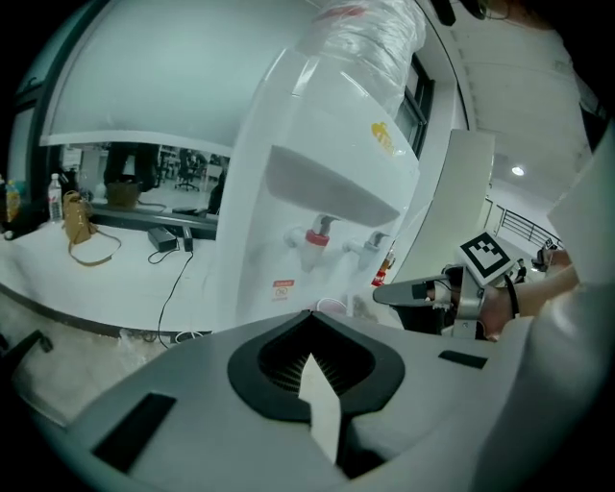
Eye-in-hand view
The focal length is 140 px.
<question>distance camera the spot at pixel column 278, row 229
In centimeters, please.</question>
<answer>The depth is 17.3 cm.</answer>
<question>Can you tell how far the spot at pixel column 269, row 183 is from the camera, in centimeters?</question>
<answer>I'd say 13.5 cm.</answer>
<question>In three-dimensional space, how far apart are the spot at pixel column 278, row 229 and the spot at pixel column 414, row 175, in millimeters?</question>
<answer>It comes to 254 mm.</answer>
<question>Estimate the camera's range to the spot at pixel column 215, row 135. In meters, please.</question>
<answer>It's roughly 0.498 m from the lens.</answer>
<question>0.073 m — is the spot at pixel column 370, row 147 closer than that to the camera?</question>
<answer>No.</answer>
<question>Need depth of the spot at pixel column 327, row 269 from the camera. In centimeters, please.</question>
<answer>25.2 cm, roughly.</answer>
